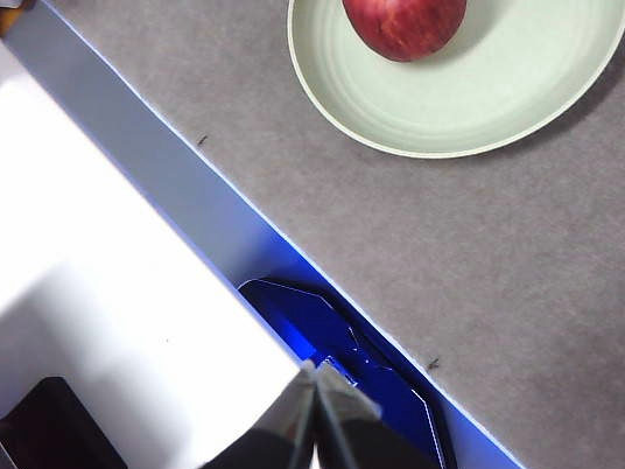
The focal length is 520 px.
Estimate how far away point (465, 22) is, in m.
0.336
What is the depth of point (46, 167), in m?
0.404
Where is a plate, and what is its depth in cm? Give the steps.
Pixel: (494, 93)
Opposite edges: (299, 79), (596, 79)
Size in pixels = 596 − 299 = 297 px
Physical size ≈ 17.4 cm
Depth = focal length × physical size ÷ size in pixels = 520 × 17.4 ÷ 297 = 30.5 cm
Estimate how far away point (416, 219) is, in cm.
32.7
